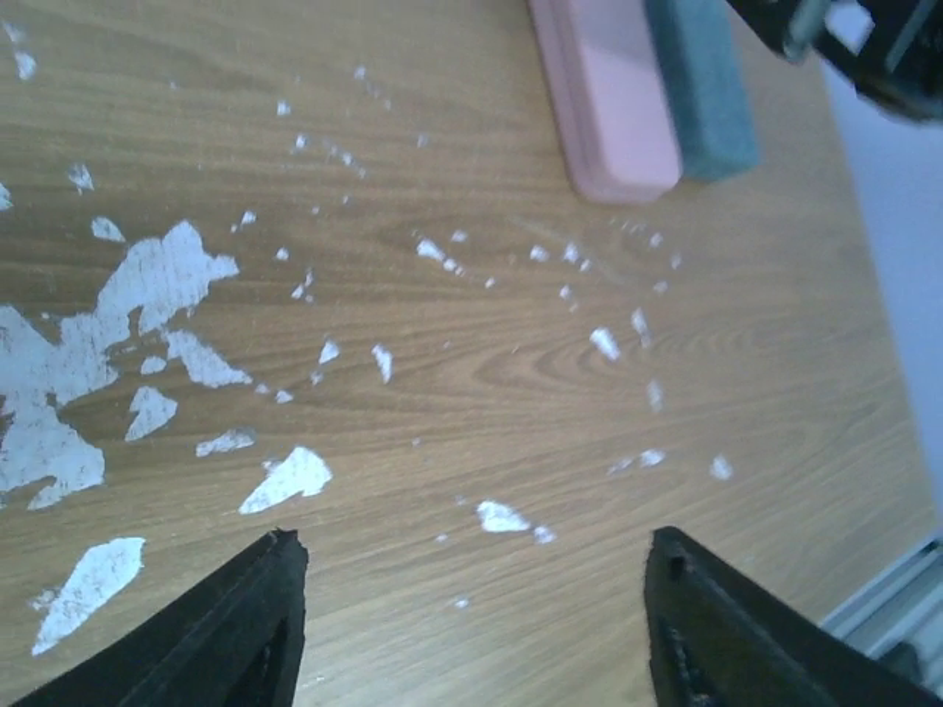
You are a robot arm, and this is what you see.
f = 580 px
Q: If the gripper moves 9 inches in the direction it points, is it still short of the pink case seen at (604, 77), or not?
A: yes
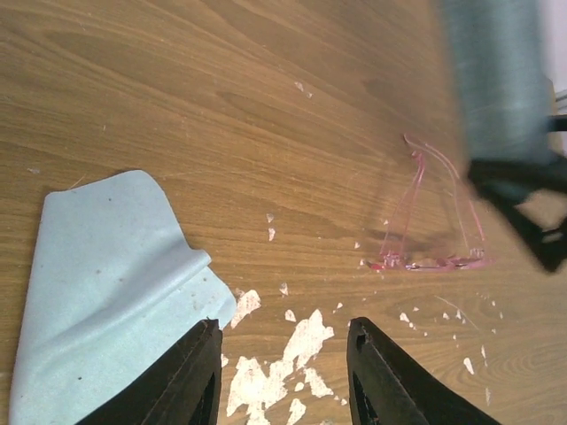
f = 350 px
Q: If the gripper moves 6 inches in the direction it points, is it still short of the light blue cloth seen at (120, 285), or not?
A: no
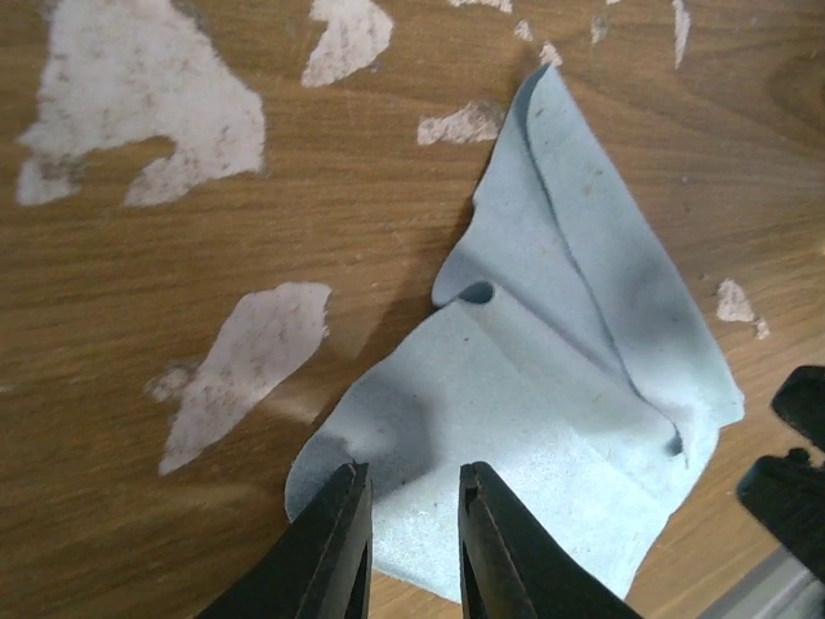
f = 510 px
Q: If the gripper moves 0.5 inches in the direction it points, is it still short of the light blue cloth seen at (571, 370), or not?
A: yes
